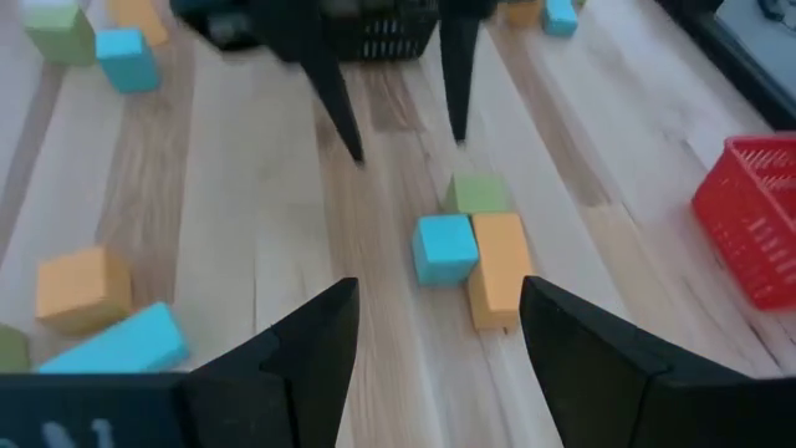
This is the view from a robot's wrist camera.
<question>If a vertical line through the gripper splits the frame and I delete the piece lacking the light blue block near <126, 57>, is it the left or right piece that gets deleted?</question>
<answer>right</answer>
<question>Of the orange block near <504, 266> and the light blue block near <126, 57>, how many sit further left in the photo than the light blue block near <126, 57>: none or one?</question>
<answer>none</answer>
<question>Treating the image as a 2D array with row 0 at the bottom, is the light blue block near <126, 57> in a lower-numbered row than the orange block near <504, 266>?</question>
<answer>no</answer>
